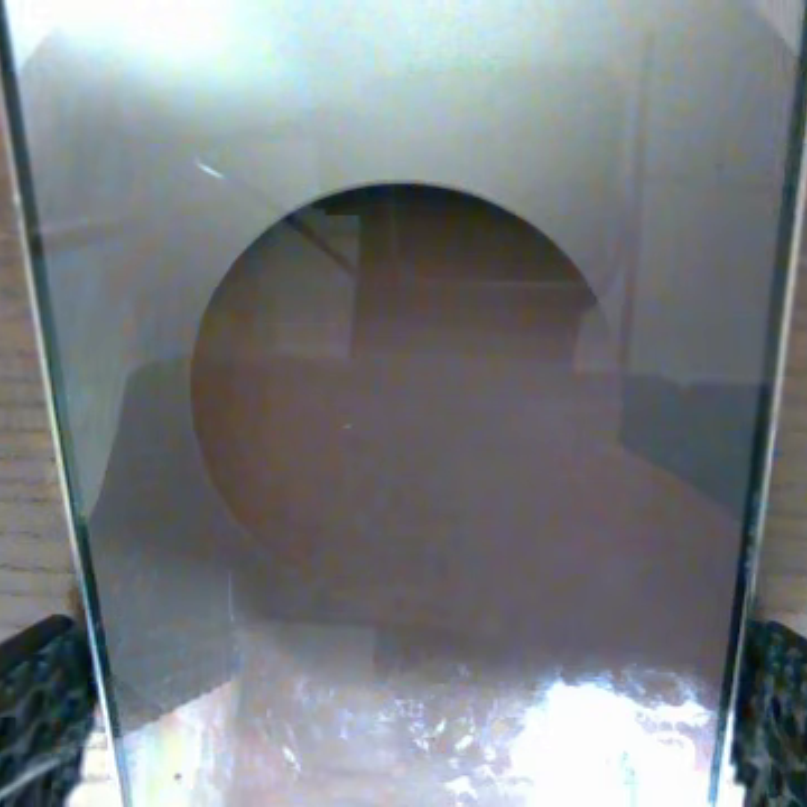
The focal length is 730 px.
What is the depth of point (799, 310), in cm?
8.3
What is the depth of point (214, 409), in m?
0.081
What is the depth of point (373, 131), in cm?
7.1
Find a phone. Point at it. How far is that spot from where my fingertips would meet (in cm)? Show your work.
Where the fingertips would meet: at (408, 661), depth ≈ 9.5 cm
Phone: at (413, 220), depth ≈ 7.5 cm
Ahead = object depth - fingertip depth = 7.5 - 9.5 = -2.0 cm
Right of the fingertips ≈ 0.1 cm
Down from the fingertips ≈ -5.3 cm
Total distance = sqrt(ahead^2 + right^2 + down^2) = sqrt((-2.0)^2 + 0.1^2 + (-5.3)^2) = 5.7 cm
